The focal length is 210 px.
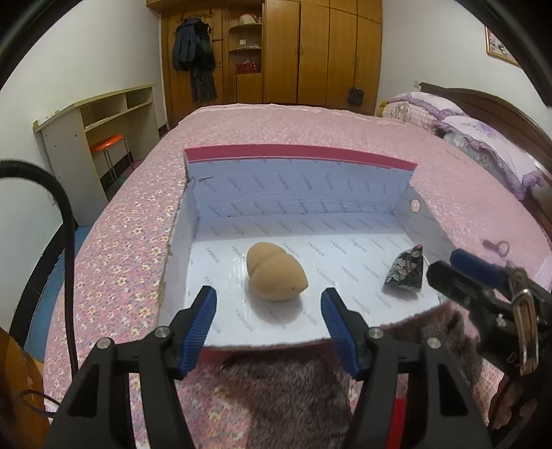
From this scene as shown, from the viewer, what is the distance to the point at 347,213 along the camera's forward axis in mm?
266

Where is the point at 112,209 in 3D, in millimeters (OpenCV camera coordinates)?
(-263, -46, 291)

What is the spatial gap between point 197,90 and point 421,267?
3.304 meters

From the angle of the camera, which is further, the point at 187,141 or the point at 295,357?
the point at 187,141

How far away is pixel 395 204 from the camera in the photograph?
0.262 meters

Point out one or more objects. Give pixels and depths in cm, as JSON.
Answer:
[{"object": "brown furry fabric", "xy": [296, 400], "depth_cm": 9.8}, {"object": "tan foam egg", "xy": [276, 273], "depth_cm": 15.6}]

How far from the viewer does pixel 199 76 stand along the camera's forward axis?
2.271m

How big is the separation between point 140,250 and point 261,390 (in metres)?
0.189

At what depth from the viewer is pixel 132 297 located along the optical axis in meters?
0.170

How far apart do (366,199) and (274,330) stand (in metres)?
0.198

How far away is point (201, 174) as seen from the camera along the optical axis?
20.4 cm

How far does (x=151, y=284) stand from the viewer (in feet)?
0.596

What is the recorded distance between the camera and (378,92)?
2177 millimetres

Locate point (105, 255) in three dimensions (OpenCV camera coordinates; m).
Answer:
(-0.196, 0.023, 0.202)

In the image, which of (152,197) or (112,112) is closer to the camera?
(152,197)

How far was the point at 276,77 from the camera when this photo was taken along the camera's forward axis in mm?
2070

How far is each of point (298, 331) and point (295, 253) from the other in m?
0.082

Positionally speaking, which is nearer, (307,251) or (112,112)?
(307,251)
